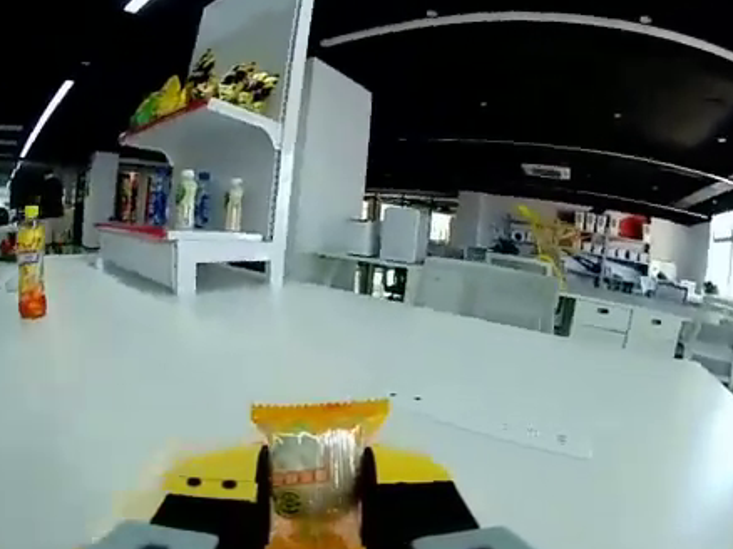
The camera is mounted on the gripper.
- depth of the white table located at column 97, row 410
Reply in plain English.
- From the viewpoint of this photo, the white table located at column 97, row 410 is 0.27 meters away.
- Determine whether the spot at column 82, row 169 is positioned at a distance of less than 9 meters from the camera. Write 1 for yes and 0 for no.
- 1
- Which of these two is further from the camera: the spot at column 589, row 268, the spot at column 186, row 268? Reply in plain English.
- Between the spot at column 589, row 268 and the spot at column 186, row 268, the more distant from the lens is the spot at column 589, row 268.
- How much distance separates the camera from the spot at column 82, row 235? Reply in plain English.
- By my estimate, the spot at column 82, row 235 is 4.96 meters from the camera.
